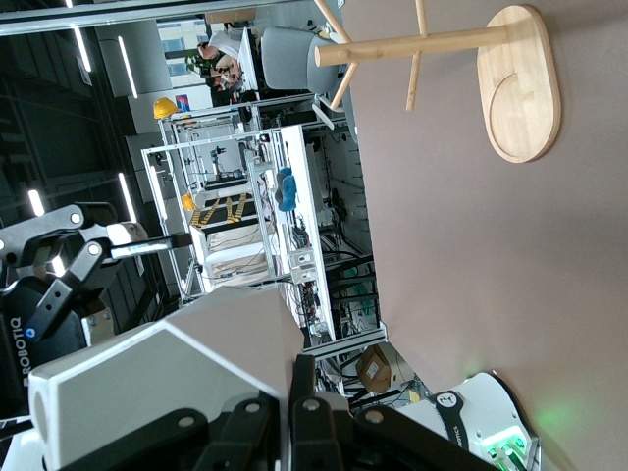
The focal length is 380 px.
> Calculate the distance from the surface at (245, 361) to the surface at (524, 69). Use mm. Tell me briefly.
roughly 572 mm
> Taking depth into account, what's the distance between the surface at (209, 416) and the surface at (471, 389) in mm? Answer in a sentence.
It comes to 755 mm.
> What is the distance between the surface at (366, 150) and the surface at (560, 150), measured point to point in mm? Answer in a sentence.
That's roughly 746 mm.
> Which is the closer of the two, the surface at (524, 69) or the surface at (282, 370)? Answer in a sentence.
The surface at (282, 370) sits closer.
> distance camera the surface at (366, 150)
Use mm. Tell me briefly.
Approximately 1218 mm.
